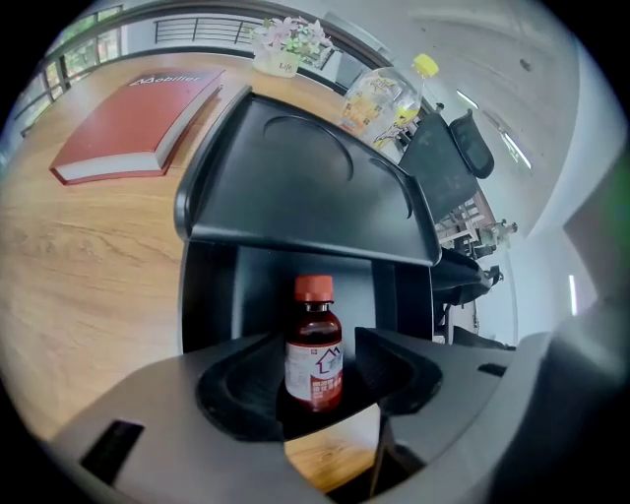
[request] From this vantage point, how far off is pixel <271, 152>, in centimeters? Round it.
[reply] Roughly 9 centimeters.
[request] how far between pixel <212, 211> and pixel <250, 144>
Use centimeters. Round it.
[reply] About 6 centimeters apart.
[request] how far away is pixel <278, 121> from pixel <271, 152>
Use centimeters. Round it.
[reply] approx 4 centimeters
